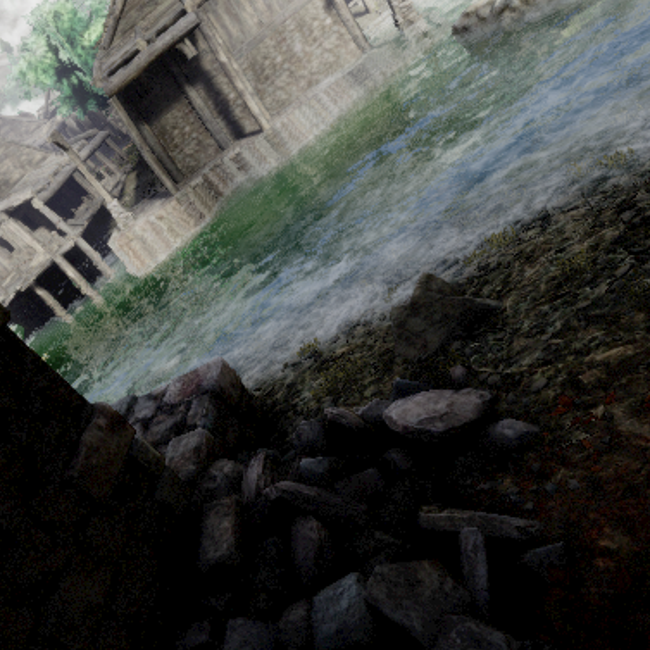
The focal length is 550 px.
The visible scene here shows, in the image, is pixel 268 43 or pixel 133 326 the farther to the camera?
pixel 268 43

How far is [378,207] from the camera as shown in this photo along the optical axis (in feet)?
43.7

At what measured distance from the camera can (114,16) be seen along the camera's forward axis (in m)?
21.6

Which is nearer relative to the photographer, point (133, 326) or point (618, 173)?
point (618, 173)

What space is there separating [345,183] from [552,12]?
637 centimetres

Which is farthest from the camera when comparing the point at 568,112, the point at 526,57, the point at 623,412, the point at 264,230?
the point at 264,230

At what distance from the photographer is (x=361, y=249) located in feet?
39.1

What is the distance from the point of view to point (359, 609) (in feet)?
9.97

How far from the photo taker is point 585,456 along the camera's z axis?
383 cm

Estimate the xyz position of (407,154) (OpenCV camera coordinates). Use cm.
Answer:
(212, -452, 1513)

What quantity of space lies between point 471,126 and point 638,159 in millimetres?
6845

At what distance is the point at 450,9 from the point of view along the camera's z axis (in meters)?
22.8

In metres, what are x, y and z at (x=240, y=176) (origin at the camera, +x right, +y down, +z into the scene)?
(-3.67, -6.29, 23.35)

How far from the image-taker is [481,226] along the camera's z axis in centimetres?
881

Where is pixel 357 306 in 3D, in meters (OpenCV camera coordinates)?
(0.50, -0.31, 9.20)

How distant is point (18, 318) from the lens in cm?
2911

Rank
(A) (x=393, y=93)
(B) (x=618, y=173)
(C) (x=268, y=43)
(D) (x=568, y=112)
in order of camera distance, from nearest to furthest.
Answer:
(B) (x=618, y=173) → (D) (x=568, y=112) → (A) (x=393, y=93) → (C) (x=268, y=43)

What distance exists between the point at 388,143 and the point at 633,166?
31.6 feet

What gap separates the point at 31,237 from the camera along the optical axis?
26.6m

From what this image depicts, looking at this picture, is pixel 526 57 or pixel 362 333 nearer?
pixel 362 333

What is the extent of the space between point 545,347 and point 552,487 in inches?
70.4

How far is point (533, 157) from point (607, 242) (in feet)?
14.3

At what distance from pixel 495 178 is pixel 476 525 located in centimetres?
813
